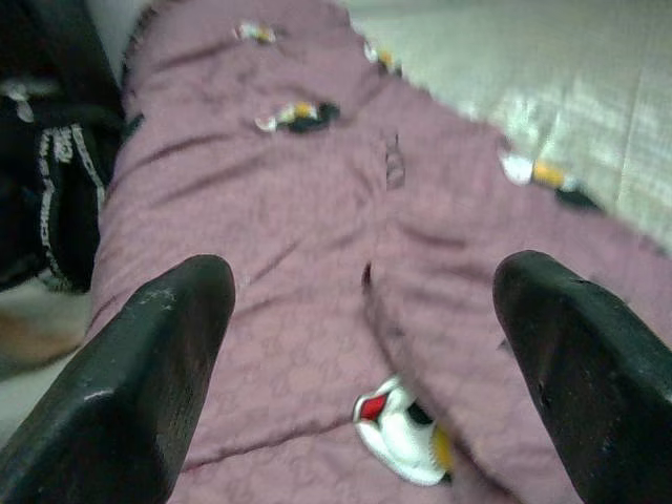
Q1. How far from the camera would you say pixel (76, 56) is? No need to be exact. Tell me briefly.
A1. 902mm or so.

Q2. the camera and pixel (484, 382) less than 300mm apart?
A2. yes

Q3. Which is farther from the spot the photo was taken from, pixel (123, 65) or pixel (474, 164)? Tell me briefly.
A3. Pixel (123, 65) is further.

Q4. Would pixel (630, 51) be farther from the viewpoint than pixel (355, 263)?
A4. yes

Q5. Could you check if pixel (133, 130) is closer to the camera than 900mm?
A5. yes

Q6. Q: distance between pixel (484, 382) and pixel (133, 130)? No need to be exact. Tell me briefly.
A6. The distance is about 623mm.

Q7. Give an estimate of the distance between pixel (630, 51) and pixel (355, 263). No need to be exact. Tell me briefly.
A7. About 859mm.

